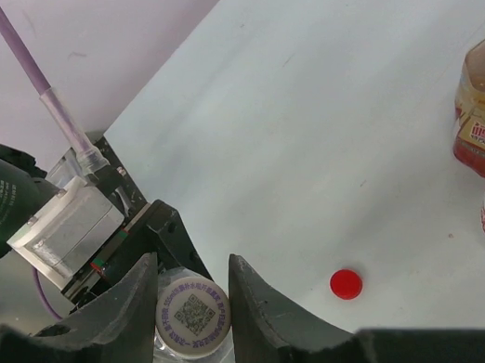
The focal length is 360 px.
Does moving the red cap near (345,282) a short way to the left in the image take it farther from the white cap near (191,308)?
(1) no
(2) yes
1
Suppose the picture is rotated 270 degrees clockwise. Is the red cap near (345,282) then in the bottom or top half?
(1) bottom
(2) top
2
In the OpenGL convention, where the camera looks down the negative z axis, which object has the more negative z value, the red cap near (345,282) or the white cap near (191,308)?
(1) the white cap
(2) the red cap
2
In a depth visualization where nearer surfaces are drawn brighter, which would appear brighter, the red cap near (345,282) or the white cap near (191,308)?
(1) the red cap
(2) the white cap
2
